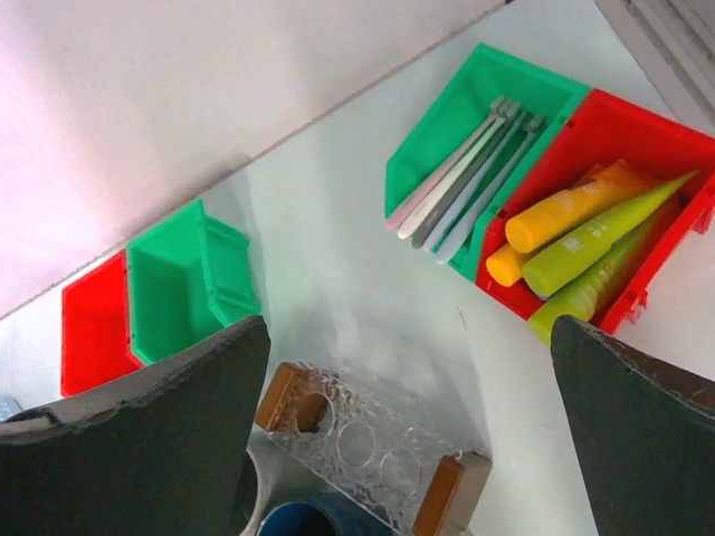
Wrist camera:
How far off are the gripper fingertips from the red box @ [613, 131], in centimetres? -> 30.1 cm.
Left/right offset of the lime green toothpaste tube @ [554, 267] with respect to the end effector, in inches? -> Right: 4.0 in.
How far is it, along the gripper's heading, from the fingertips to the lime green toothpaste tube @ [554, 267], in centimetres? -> 13.1 cm.
